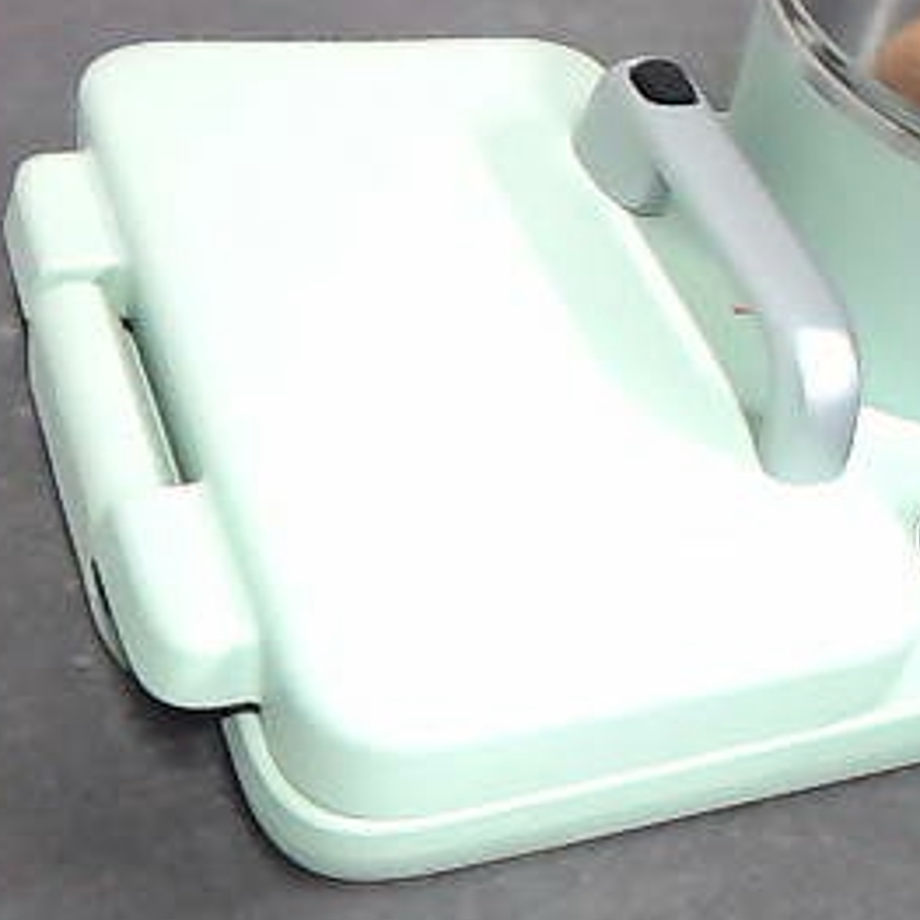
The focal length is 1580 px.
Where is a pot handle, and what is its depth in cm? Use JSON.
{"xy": [659, 148], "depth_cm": 42.1}
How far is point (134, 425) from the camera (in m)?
0.38
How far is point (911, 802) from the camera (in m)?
0.46
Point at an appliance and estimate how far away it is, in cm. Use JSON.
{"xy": [578, 456], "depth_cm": 38.8}
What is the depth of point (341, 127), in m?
0.45
